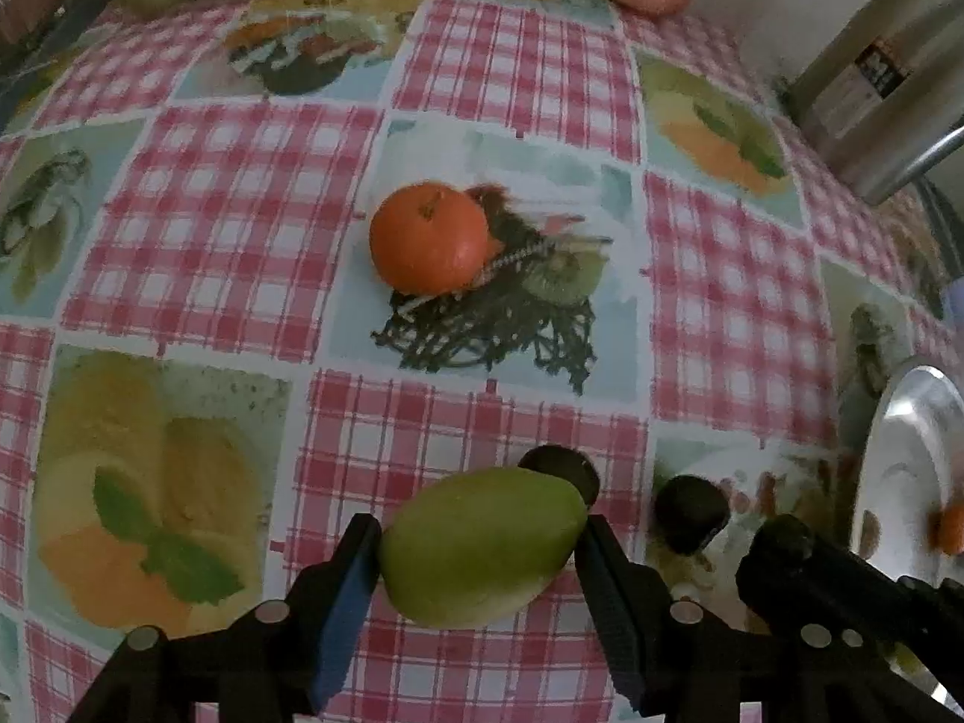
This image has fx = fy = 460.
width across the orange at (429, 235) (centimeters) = 3.9
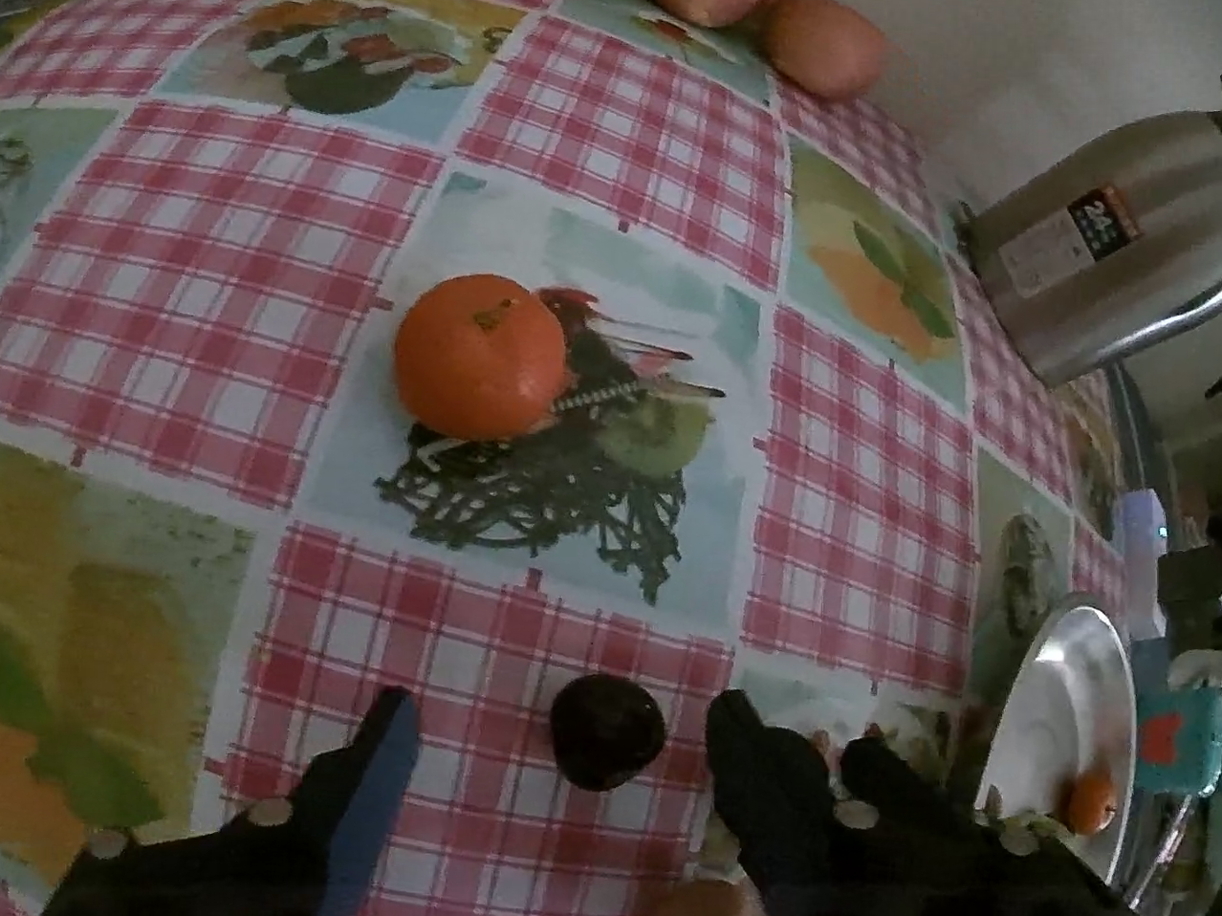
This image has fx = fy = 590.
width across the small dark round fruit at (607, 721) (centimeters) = 2.6
